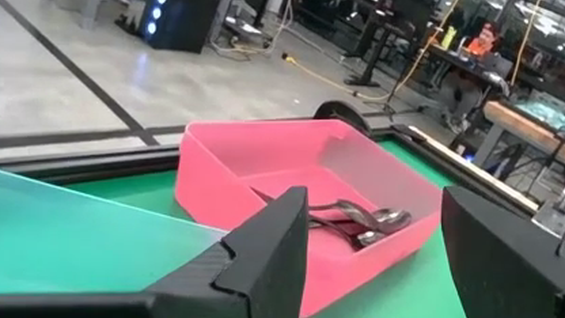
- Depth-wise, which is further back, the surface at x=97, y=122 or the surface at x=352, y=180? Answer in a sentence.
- Measured from the camera, the farther of the surface at x=97, y=122 and the surface at x=352, y=180 is the surface at x=97, y=122.
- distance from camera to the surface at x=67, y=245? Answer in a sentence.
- From the lens, the surface at x=67, y=245 is about 27.6 cm away.
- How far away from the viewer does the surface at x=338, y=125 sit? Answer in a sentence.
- From where the picture was taken, the surface at x=338, y=125 is about 54.3 cm away.
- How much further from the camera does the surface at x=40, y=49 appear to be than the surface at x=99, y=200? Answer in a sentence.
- Compared with the surface at x=99, y=200, the surface at x=40, y=49 is farther from the lens by 214.0 cm.
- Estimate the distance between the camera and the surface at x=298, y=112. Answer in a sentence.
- The camera sees the surface at x=298, y=112 at a depth of 305.1 cm.
